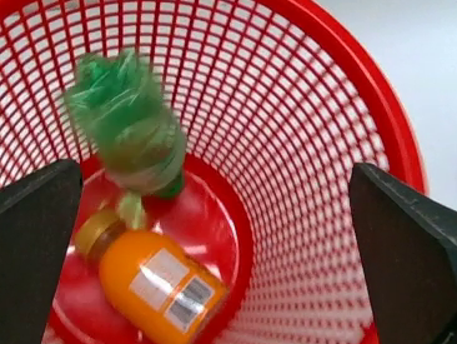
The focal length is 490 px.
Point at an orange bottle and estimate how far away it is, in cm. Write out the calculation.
Location: (162, 290)
Endpoints: (117, 308), (174, 241)
Size in pixels = √((174 − 117)² + (308 − 241)²) = 88 px
Physical size ≈ 6.0 cm
Depth = focal length × physical size / size in pixels = 490 × 6.0 / 88 = 33.4 cm
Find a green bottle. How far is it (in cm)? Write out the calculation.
Location: (113, 100)
Endpoints: (95, 145), (165, 104)
Size in pixels = √((165 − 95)² + (145 − 104)²) = 81 px
Physical size ≈ 5.3 cm
Depth = focal length × physical size / size in pixels = 490 × 5.3 / 81 = 32.1 cm
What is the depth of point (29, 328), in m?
0.115
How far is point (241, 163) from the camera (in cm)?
41.0
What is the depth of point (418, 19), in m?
0.601
